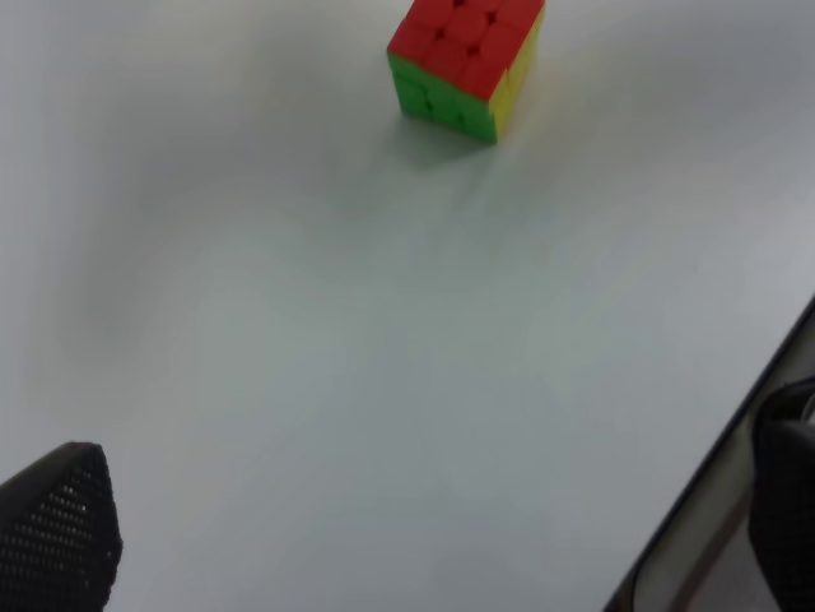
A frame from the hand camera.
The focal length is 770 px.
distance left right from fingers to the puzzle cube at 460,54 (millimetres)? It's 22 millimetres right.
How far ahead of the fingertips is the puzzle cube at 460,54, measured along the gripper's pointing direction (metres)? Still 0.277 metres.
